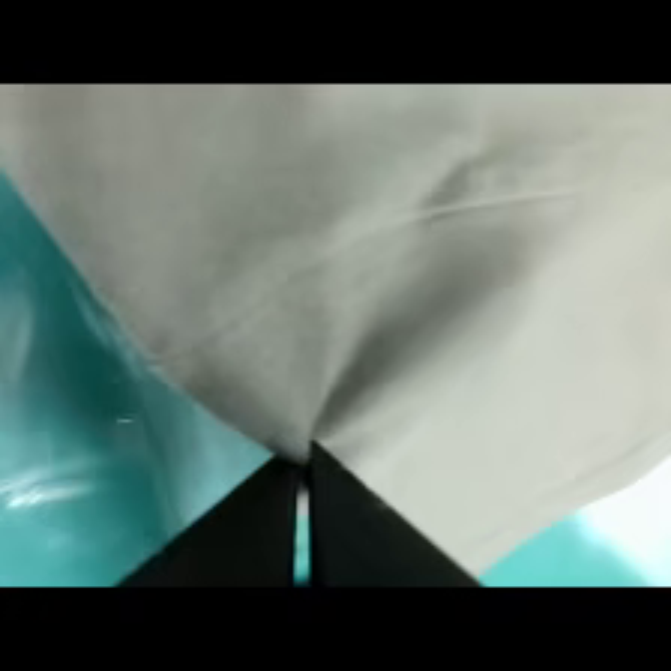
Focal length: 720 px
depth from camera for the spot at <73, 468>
Roughly 180 millimetres from the viewpoint.
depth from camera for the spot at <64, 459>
Roughly 178 millimetres from the viewpoint.
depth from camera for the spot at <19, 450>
Roughly 173 millimetres from the viewpoint.
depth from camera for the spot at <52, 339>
Roughly 161 millimetres from the viewpoint.
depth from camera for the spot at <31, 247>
Roughly 149 millimetres from the viewpoint.
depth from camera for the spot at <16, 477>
Roughly 177 millimetres from the viewpoint.
